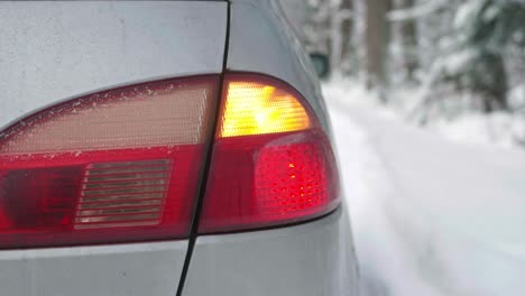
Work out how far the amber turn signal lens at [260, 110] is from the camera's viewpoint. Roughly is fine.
It's about 132 cm away.
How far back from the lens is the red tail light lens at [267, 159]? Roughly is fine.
It's roughly 132 cm from the lens.
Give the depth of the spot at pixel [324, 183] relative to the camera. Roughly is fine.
137 cm from the camera.
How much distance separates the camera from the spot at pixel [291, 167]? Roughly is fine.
I'd estimate 133 cm.
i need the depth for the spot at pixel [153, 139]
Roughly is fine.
About 128 cm from the camera.
